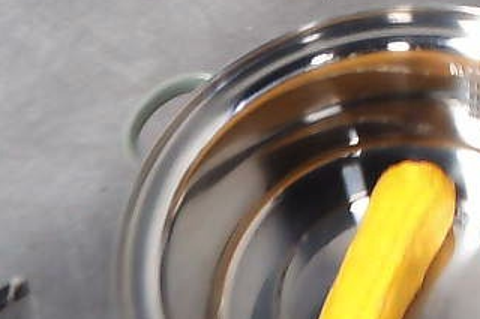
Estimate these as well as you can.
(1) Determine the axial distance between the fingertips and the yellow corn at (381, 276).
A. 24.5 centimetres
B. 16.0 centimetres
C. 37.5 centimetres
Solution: B.
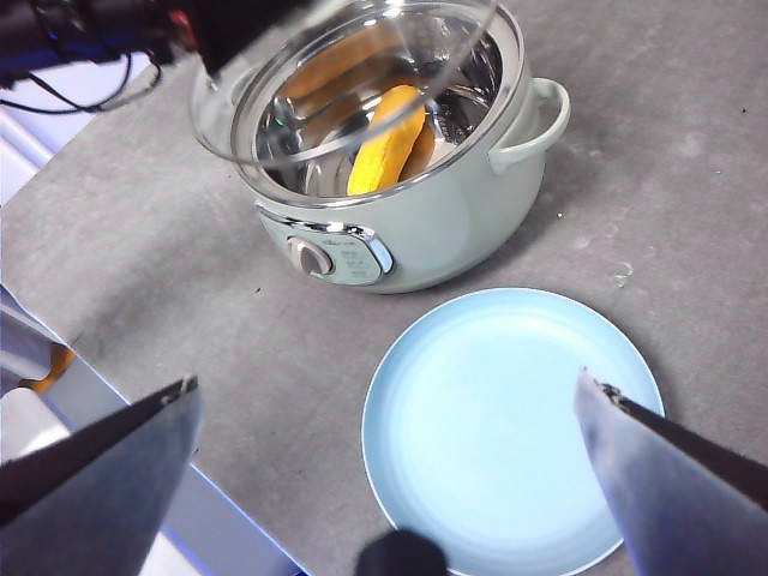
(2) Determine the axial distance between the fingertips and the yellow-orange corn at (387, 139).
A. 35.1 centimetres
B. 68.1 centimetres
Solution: A.
